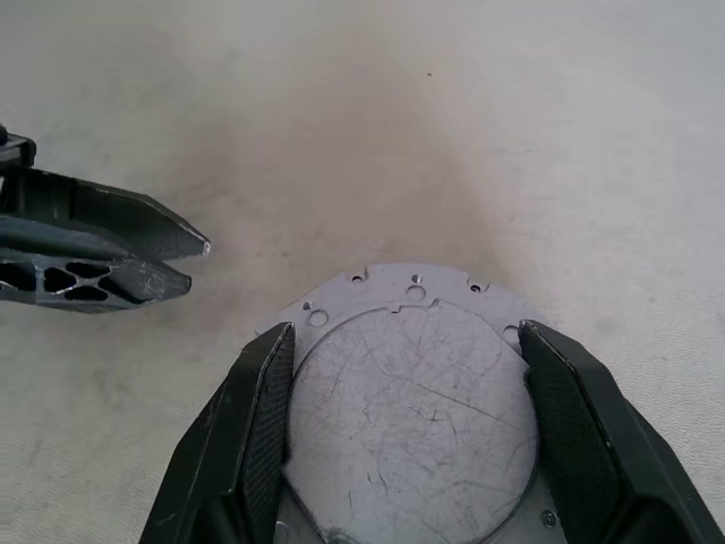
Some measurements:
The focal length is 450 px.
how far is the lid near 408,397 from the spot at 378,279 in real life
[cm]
I'd say 3.3 cm.
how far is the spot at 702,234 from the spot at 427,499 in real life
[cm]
I'd say 13.0 cm.
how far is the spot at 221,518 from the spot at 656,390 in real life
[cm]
I'd say 11.3 cm.
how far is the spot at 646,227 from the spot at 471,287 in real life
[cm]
I'd say 8.0 cm.
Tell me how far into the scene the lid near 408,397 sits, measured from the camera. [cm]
It's 9.5 cm away.
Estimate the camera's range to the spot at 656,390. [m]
That's 0.118 m.
